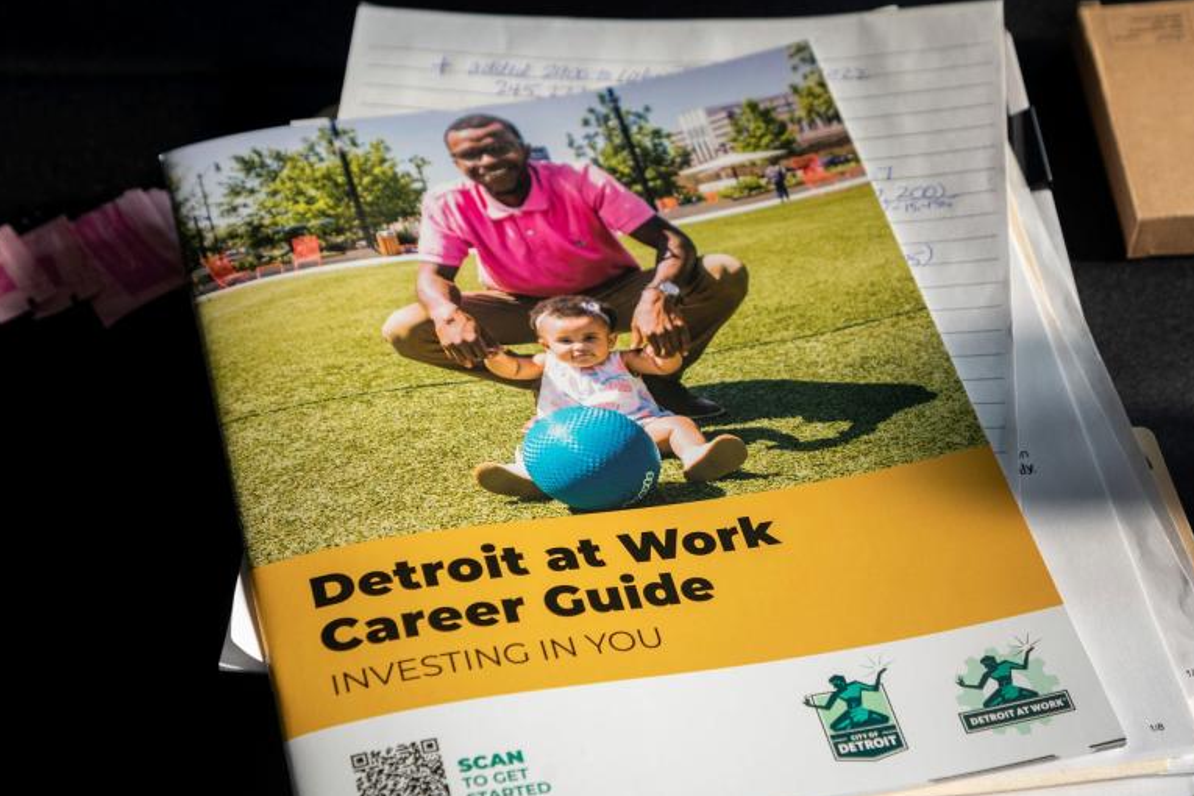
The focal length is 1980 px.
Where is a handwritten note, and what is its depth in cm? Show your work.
Position in the image: (870, 77)
Opposite edges: (364, 7), (1001, 194)
Span in pixels = sqrt((1001 - 364)^2 + (194 - 7)^2) = 664 px
Actual span ≈ 21.9 cm
Depth = focal length * actual span / span in pixels = 1980 * 21.9 / 664 = 65.3 cm
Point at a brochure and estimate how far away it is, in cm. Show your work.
Position in the image: (607, 473)
Opposite edges: (170, 184), (1076, 754)
Span in pixels = sqrt((1076 - 170)^2 + (754 - 184)^2) = 1070 px
Actual span ≈ 31.1 cm
Depth = focal length * actual span / span in pixels = 1980 * 31.1 / 1070 = 57.5 cm
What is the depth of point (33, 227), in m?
0.664
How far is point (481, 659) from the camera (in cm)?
54.6
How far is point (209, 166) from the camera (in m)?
0.632
